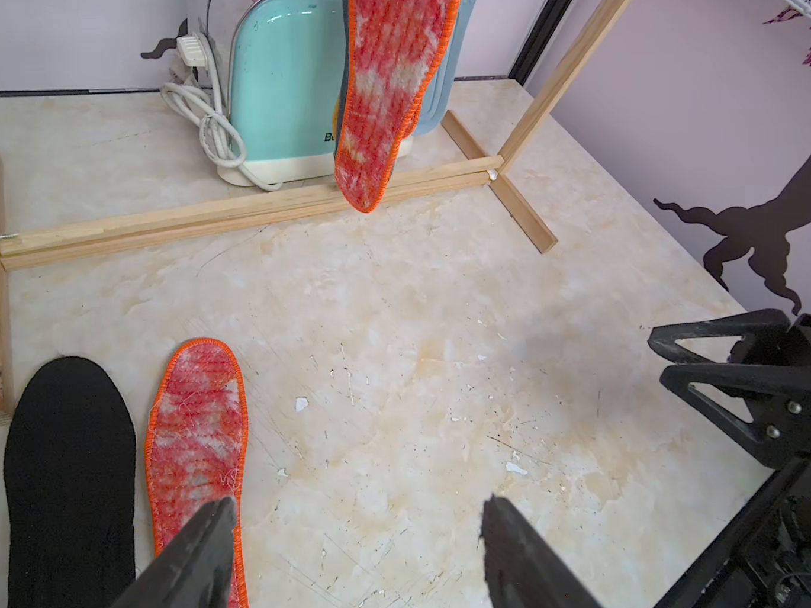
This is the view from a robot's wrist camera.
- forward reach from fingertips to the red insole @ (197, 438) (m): 0.165
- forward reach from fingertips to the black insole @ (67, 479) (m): 0.127
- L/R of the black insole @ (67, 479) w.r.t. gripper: left
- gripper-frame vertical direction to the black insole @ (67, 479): down
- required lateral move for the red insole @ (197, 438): left
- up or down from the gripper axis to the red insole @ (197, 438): down
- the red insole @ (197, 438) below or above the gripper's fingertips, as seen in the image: above
